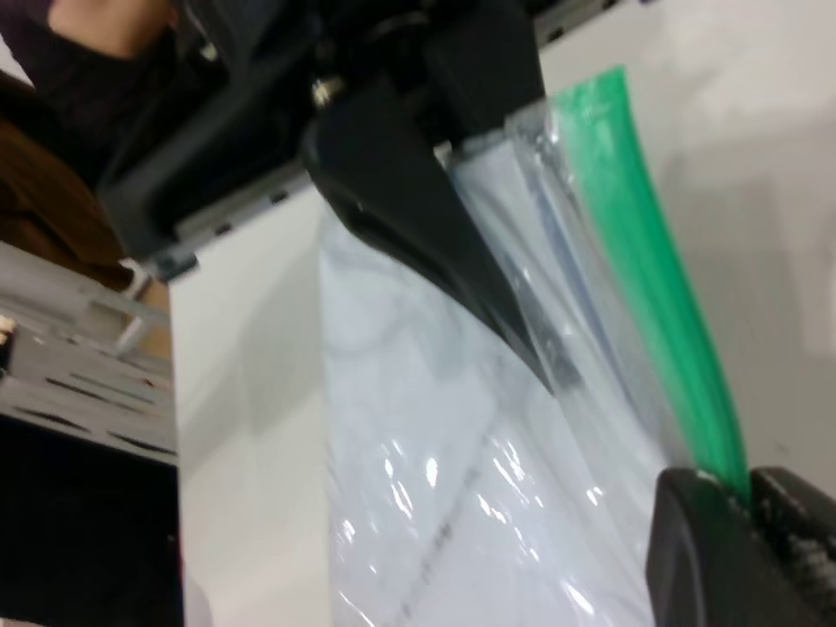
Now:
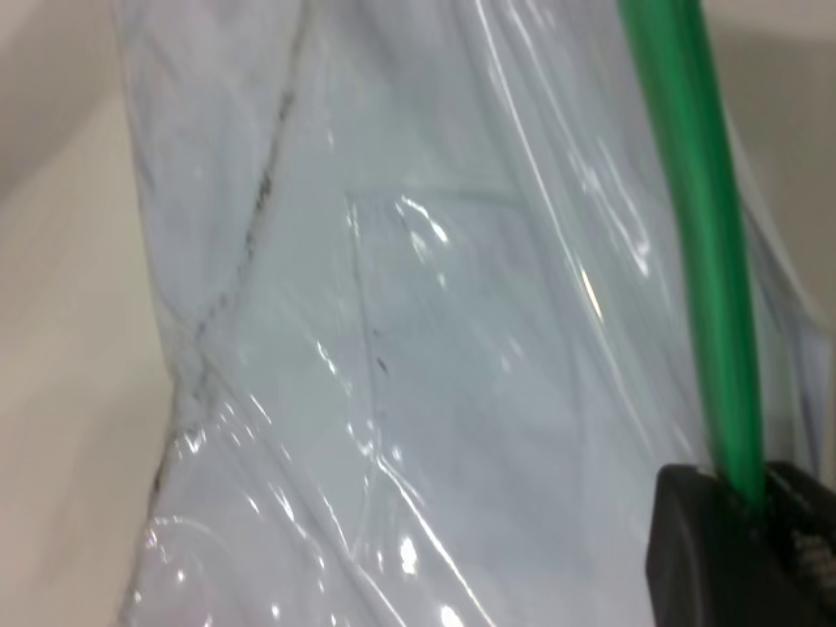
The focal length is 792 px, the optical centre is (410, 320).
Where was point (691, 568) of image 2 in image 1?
on the gripper
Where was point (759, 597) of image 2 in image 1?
on the gripper
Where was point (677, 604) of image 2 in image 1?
on the gripper
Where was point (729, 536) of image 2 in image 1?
on the gripper
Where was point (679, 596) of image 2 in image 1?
on the gripper
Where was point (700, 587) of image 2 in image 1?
on the gripper
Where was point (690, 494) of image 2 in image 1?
on the gripper
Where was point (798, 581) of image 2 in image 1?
on the gripper
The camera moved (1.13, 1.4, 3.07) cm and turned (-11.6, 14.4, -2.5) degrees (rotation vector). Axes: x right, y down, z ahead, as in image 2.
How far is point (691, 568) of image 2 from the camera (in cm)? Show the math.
Match in image 1: it moves with the camera, so can't triangulate
Depth by eye ≈ 10.8 cm
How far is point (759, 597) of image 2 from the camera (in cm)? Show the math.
Match in image 1: it moves with the camera, so can't triangulate
Depth by eye ≈ 9.1 cm
